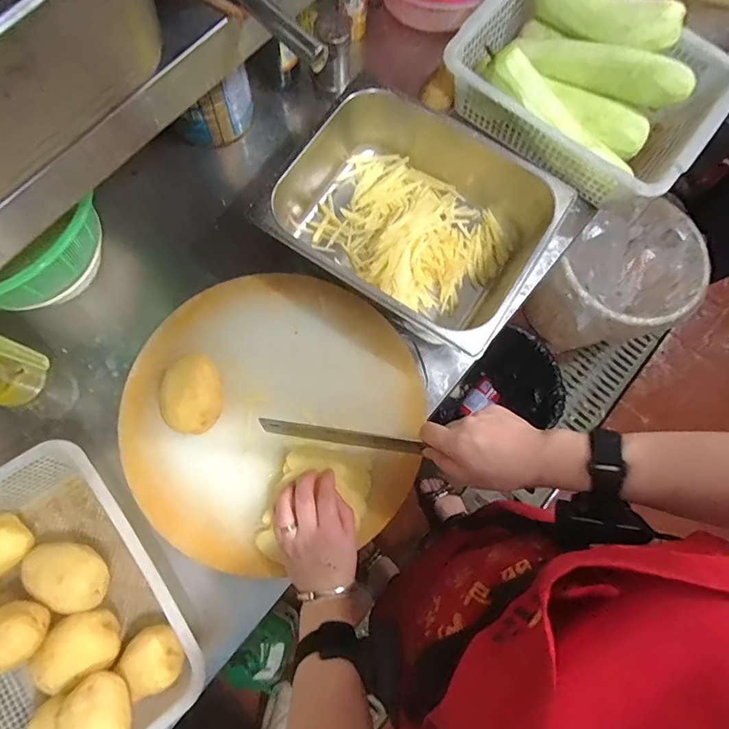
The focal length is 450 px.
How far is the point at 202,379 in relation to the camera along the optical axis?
484 millimetres

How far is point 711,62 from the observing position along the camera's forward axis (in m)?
0.584

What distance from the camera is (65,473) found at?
500 mm

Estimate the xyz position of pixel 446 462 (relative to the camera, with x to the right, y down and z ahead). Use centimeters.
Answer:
(8.0, 9.6, 43.7)

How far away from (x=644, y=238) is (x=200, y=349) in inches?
38.72

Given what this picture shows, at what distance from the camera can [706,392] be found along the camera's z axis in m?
1.229

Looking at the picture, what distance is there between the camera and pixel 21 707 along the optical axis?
1.520 ft

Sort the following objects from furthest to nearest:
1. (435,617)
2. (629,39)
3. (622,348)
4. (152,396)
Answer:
(622,348)
(629,39)
(152,396)
(435,617)

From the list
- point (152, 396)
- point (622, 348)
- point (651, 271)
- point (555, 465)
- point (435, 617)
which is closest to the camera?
point (555, 465)

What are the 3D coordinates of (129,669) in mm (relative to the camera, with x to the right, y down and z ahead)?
(-238, 309, 437)

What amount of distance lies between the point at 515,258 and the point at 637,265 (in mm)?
581

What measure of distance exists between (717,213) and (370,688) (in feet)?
4.043

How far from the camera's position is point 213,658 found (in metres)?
0.485

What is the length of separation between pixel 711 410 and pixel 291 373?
4.080ft

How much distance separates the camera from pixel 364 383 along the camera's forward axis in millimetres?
552

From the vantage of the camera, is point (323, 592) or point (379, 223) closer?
point (323, 592)

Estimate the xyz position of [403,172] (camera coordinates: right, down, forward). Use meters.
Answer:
(0.054, -0.266, 0.634)

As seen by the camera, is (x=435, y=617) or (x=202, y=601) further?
(x=202, y=601)

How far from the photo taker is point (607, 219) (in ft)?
3.035

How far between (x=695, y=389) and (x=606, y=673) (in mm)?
1289

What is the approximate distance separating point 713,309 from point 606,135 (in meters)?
0.841

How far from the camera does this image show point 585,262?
0.986 m

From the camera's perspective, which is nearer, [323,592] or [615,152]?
[323,592]
